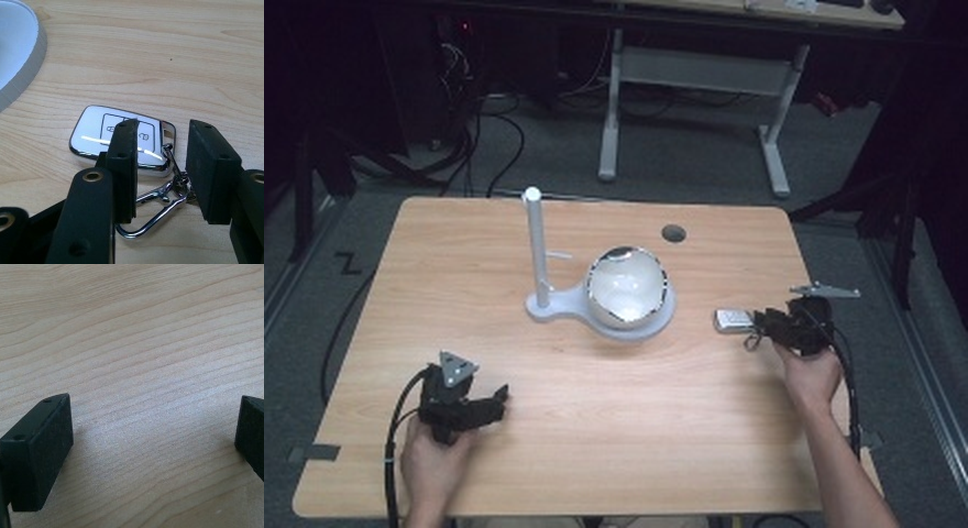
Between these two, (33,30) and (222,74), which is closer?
(222,74)

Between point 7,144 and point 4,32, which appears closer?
point 7,144

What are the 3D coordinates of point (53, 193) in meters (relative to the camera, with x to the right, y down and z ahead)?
(-0.050, 0.039, 0.154)

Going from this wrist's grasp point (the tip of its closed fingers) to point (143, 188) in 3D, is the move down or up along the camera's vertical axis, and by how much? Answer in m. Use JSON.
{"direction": "down", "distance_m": 0.028}

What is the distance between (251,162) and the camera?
5.55 inches

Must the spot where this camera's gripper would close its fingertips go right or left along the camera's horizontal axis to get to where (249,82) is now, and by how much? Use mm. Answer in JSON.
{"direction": "right", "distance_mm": 71}

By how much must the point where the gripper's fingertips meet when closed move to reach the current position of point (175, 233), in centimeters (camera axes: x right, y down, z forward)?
(0.9, 4.9, 1.7)

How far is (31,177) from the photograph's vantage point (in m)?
0.162

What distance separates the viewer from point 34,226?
0.212ft

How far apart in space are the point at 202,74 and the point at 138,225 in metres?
0.118

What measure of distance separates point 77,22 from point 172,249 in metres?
0.218

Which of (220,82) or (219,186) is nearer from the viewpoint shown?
(219,186)

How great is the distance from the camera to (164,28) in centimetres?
21.2

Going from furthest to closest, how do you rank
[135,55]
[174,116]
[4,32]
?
[4,32], [135,55], [174,116]

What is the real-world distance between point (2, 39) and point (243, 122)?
0.217m

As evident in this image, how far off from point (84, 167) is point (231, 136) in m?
0.098

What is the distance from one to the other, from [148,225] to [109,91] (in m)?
0.104

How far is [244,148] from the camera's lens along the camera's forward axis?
0.146 metres

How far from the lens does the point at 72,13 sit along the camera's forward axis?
24.7 cm

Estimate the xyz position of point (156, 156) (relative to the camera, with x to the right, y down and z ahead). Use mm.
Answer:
(14, 14, 137)

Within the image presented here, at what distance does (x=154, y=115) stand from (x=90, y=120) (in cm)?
4.5

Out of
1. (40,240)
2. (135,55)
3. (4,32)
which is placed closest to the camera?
(40,240)

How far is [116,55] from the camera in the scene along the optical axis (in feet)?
0.675

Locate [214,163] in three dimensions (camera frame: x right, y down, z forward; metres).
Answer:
(0.026, 0.010, 0.072)

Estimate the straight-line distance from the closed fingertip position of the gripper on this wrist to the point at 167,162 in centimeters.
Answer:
2.7

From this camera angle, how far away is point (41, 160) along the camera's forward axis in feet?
0.546

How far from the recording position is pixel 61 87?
0.649 ft
